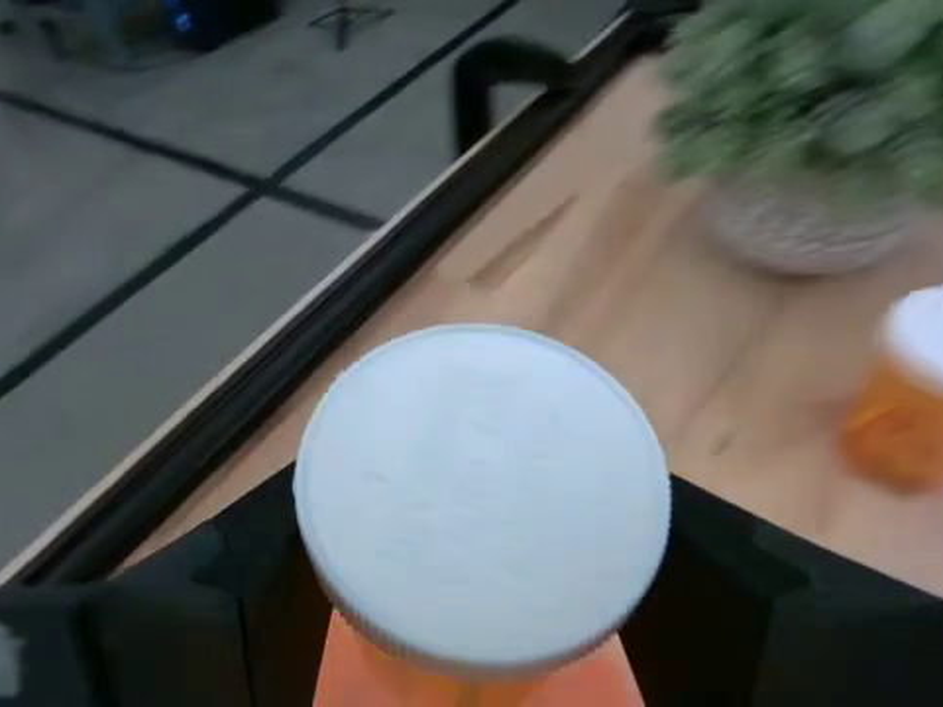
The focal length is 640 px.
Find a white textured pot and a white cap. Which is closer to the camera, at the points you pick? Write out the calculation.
White textured pot: at (780, 226), depth ≈ 29.0 cm
White cap: at (482, 478), depth ≈ 7.6 cm
Compare the depths: 7.6 < 29.0
Closer to the camera: white cap
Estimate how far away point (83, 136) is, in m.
2.69
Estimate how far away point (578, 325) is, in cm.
32.0
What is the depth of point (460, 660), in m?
0.07
